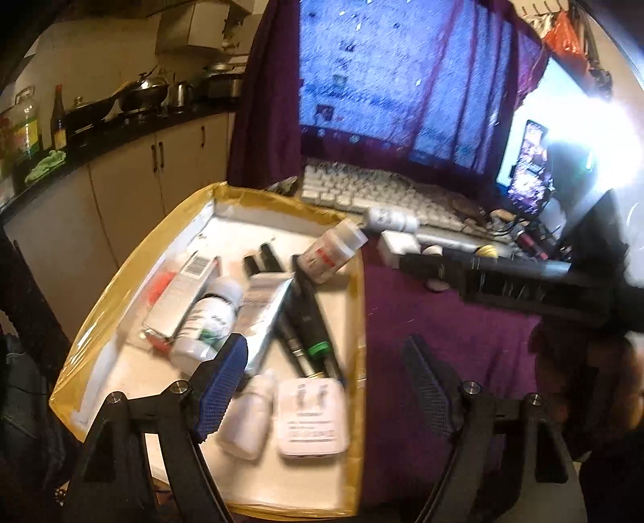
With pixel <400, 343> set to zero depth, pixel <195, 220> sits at thirty-nine millimetres.
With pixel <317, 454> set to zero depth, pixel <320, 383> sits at thirty-three millimetres.
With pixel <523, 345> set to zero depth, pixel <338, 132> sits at one hundred seventy-one millimetres.
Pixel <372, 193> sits three hundred eighty millimetres from the camera.
